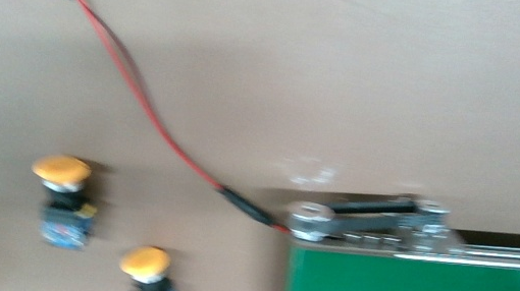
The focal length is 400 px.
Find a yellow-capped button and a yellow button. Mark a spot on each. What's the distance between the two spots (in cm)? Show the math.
Yellow-capped button: at (60, 170), depth ≈ 33.1 cm
Yellow button: at (144, 263), depth ≈ 36.7 cm
Difference in the image plane ≈ 10.4 cm
Depth difference = 36.7 − 33.1 = 3.6 cm
Distance = √(difference in the image plane² + depth difference²) = √(10.4² + 3.6²) = 11.0 cm
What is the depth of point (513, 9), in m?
0.277
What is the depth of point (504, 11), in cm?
27.8
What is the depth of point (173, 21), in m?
0.297
